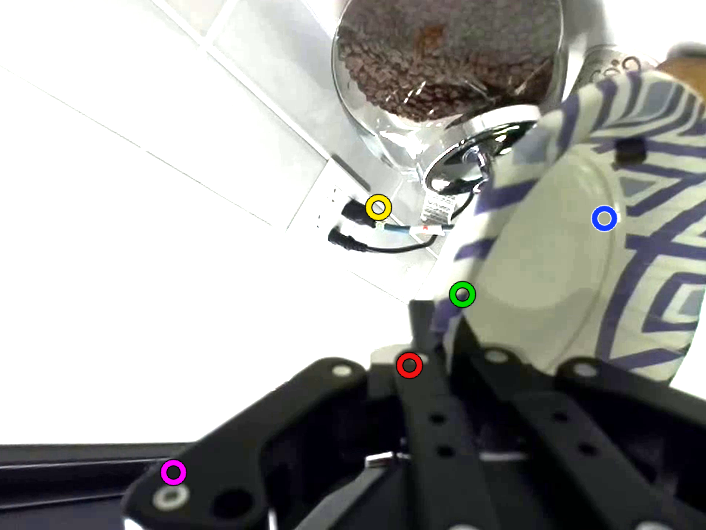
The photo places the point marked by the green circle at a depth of 13.6 centimetres.
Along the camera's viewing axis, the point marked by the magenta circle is 8.9 centimetres out.
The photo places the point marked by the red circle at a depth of 12.5 centimetres.
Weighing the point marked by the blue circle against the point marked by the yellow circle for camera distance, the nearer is the point marked by the blue circle.
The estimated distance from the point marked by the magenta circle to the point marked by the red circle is 5.7 centimetres.
